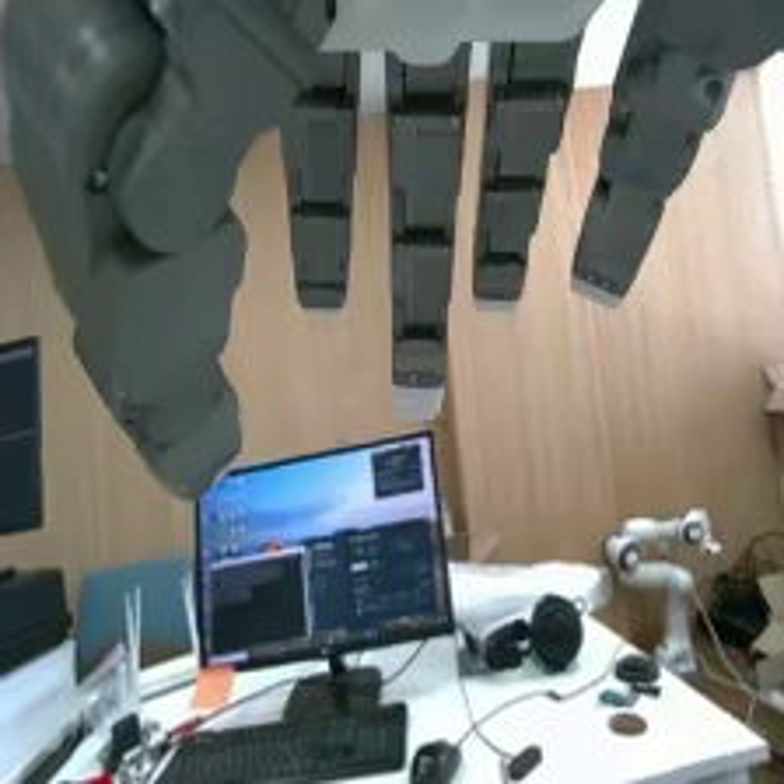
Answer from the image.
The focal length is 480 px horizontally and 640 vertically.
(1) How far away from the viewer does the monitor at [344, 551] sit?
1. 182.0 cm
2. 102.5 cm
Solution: 2
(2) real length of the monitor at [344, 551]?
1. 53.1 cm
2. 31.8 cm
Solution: 1
